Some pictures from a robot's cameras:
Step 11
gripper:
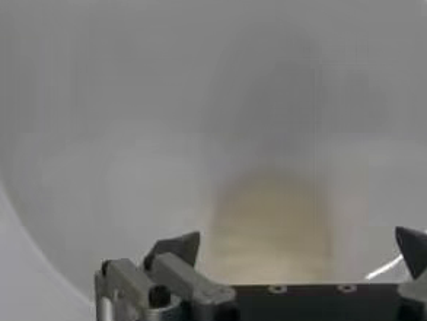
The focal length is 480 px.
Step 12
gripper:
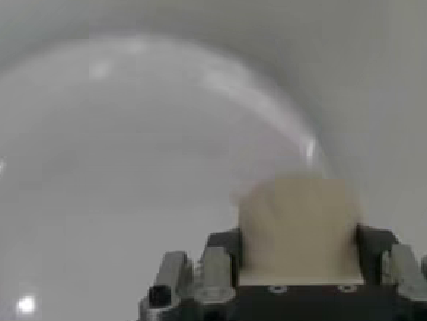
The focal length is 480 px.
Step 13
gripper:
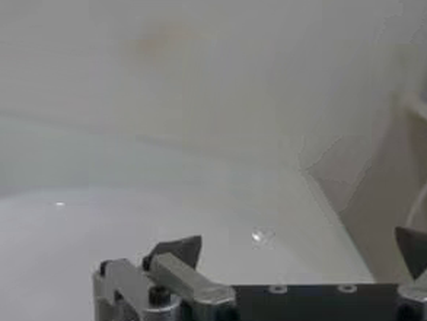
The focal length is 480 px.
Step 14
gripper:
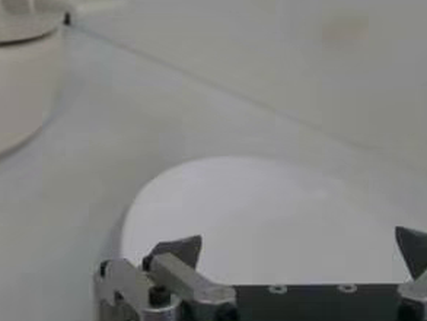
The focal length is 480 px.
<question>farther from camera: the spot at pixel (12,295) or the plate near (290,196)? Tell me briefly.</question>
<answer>The plate near (290,196) is deeper.</answer>
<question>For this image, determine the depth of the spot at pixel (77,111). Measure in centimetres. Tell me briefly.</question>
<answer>Close to 46.2 centimeters.</answer>
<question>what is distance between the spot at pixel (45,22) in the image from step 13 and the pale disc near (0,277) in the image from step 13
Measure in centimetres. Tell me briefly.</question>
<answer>Roughly 40.3 centimeters in a straight line.</answer>
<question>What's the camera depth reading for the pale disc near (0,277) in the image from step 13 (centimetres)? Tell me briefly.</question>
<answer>Its depth is about 37.3 centimeters.</answer>
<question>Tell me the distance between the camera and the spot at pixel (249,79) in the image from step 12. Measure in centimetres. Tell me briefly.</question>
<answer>Around 37.0 centimeters.</answer>
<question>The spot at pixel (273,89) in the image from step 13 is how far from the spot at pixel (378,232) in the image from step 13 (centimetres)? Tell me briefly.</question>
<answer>I get 31.6 centimeters.</answer>
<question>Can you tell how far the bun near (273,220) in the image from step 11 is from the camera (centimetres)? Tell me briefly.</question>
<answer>About 32.1 centimeters from the camera.</answer>
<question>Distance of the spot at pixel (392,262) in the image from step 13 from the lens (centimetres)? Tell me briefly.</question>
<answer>It's 82.9 centimeters away.</answer>
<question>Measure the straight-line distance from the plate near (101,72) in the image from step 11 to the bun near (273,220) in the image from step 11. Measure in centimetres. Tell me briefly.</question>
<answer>Close to 14.3 centimeters.</answer>
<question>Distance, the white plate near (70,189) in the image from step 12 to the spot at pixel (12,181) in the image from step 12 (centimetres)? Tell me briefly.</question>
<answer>That's roughly 3.8 centimeters.</answer>
